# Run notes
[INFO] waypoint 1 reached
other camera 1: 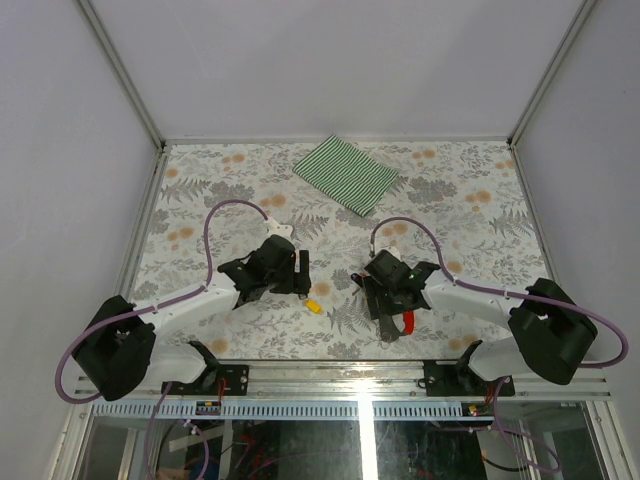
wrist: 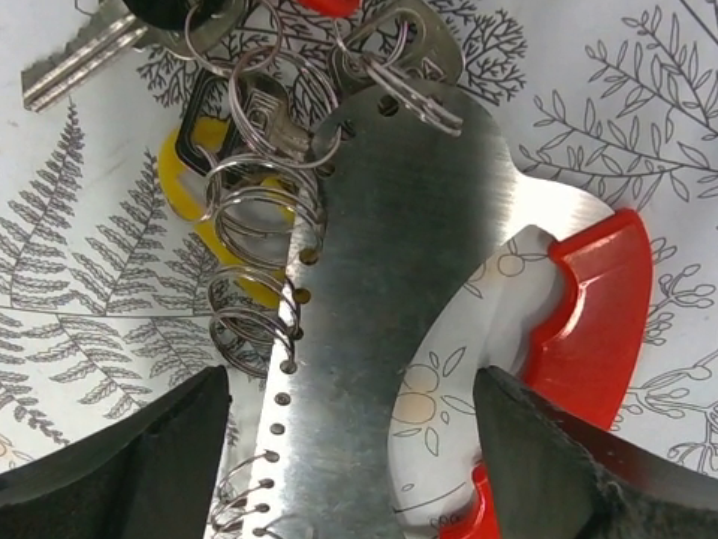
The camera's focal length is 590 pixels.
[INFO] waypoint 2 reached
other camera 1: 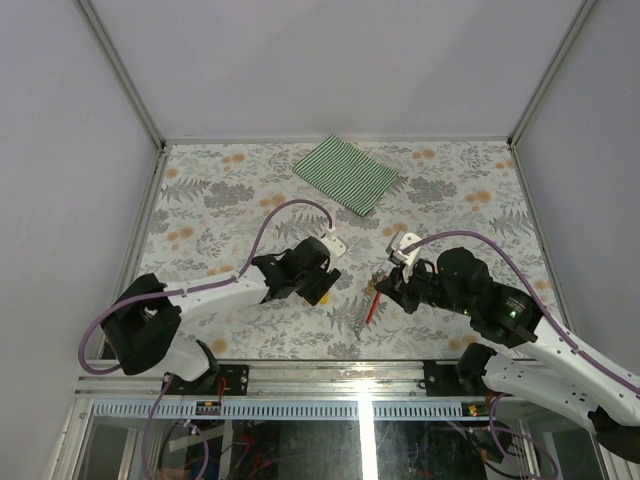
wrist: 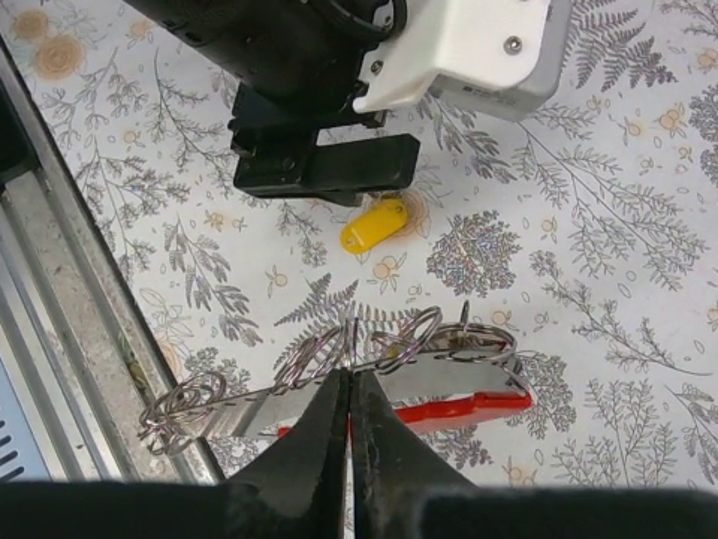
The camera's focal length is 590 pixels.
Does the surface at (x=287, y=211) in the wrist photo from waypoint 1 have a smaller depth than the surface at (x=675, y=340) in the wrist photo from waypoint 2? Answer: yes
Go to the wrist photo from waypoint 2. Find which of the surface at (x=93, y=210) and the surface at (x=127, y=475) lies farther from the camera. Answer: the surface at (x=93, y=210)
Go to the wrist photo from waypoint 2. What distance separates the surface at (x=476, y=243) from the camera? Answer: 0.391 meters
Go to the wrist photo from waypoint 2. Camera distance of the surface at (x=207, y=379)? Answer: 0.367 meters
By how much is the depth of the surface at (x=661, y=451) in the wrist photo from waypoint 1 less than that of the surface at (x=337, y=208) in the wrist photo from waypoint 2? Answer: 0.245 meters
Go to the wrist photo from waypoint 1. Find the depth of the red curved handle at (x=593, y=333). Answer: 0.139 meters
